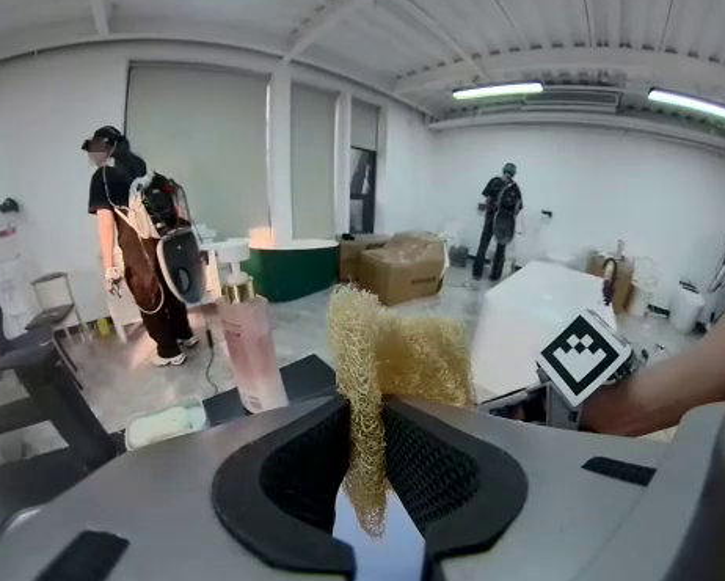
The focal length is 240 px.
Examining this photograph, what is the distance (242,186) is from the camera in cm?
242.1

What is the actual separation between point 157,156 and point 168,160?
122mm

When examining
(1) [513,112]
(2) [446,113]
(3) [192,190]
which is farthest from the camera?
(2) [446,113]

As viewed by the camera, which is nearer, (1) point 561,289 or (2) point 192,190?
(1) point 561,289

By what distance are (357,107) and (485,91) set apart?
6.185 feet

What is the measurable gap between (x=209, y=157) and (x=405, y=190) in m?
3.220

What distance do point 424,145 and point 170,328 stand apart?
16.030 ft

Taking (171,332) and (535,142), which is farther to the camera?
(535,142)

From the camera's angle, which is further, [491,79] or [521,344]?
[491,79]

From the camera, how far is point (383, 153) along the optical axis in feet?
11.747

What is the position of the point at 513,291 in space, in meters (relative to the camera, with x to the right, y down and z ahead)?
(0.993, 0.012, 1.412)

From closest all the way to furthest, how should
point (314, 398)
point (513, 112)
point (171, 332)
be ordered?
point (314, 398) → point (171, 332) → point (513, 112)

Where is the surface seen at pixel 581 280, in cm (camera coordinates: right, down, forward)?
(191.8, -7.0, 165.4)

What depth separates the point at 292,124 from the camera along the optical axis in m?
2.565

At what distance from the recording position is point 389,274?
2334 millimetres

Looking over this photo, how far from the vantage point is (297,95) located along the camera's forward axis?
2.453 metres

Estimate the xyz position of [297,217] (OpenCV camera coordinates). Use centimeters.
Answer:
(-86.2, -96.6, 299.5)

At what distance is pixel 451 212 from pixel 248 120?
12.607ft

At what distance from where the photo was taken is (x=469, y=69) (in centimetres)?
213.0

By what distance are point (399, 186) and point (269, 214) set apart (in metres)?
2.381

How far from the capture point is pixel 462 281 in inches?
130.20

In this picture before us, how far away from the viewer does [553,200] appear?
3097 mm

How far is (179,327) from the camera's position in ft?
4.919
